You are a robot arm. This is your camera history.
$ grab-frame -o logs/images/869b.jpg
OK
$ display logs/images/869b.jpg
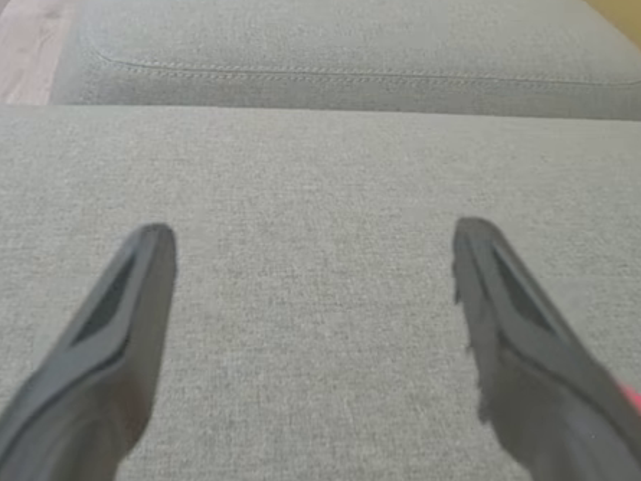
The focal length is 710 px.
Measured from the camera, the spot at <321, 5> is 622 mm away.
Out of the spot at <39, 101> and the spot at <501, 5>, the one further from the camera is the spot at <39, 101>.
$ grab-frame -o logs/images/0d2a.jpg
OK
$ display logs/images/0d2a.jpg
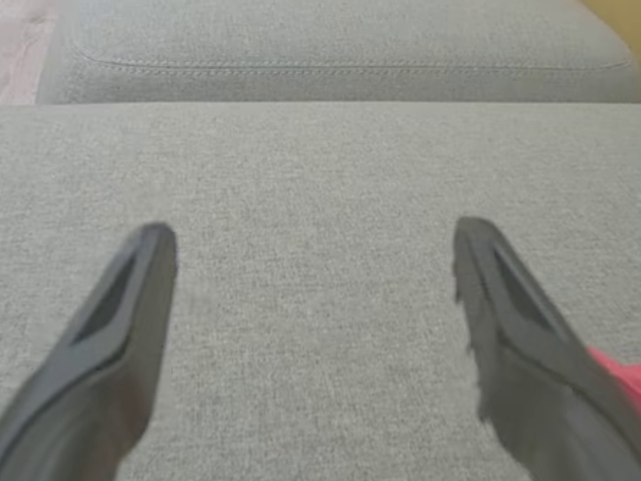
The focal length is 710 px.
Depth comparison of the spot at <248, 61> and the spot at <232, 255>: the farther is the spot at <248, 61>.
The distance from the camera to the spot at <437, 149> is 389 mm.
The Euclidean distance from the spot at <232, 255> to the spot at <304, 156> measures 95 mm.
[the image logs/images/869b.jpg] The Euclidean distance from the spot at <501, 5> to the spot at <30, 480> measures 684 mm.
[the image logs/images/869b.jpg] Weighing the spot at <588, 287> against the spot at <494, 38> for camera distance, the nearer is the spot at <588, 287>.
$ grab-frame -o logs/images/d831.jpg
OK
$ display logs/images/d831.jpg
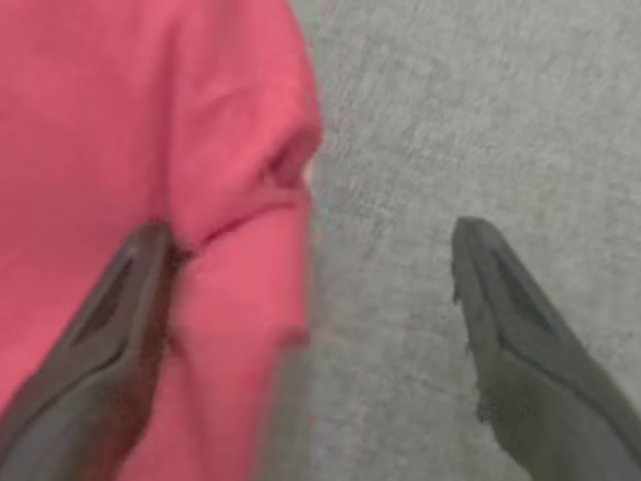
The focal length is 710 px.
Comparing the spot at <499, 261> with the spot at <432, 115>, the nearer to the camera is the spot at <499, 261>.
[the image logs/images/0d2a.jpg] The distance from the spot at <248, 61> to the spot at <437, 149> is 243 mm.
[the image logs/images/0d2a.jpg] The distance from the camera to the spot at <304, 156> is 370 mm.
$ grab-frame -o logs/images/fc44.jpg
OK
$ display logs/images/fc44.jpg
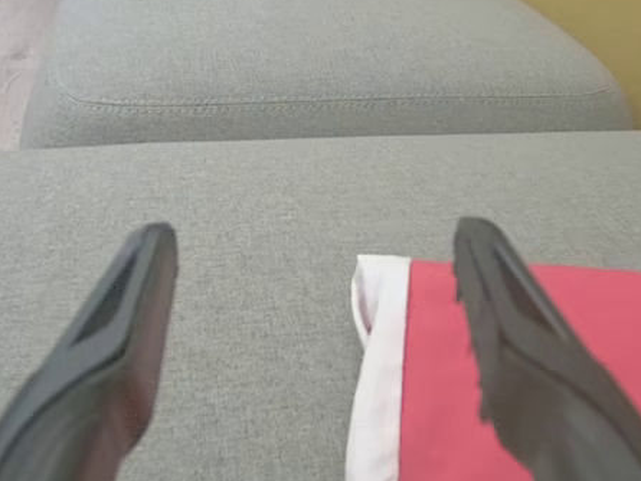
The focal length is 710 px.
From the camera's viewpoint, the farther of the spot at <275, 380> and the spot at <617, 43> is the spot at <617, 43>.
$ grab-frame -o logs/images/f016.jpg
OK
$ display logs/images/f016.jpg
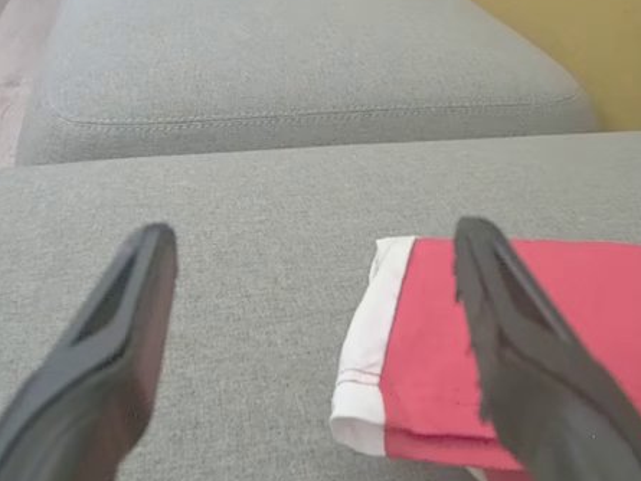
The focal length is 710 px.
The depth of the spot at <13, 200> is 397 mm.
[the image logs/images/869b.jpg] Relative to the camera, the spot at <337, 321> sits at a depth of 268 mm.
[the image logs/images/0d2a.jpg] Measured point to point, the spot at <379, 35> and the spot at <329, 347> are 414 mm apart.
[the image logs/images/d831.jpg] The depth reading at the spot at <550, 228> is 121 mm.
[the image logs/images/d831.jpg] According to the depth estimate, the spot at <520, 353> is 80 mm from the camera.
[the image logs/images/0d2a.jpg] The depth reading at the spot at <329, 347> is 259 mm.
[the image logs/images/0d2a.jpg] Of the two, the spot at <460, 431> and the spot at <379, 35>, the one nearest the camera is the spot at <460, 431>.
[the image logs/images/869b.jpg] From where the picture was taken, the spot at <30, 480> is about 68 mm away.
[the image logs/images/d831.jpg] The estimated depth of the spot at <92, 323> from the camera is 85 mm.
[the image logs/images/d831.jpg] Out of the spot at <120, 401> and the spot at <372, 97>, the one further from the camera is the spot at <372, 97>.
